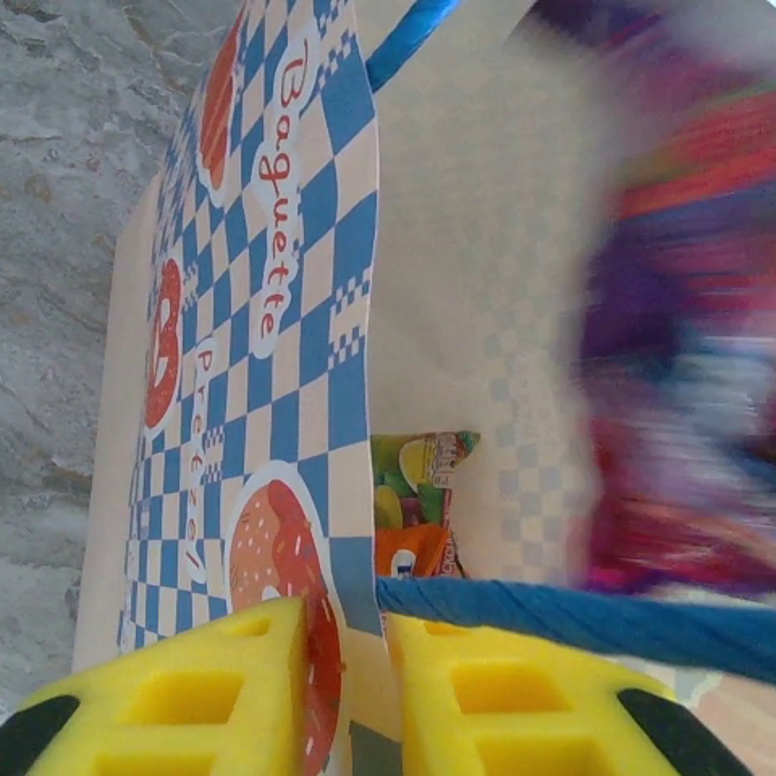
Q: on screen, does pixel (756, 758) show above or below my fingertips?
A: below
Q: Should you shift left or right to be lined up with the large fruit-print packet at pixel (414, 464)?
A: right
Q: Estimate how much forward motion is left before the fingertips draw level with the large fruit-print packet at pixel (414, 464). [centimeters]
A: 20.0
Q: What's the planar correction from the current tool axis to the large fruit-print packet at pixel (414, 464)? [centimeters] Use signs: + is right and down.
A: (3.6, 9.8)
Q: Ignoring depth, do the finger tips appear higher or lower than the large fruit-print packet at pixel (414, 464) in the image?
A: lower
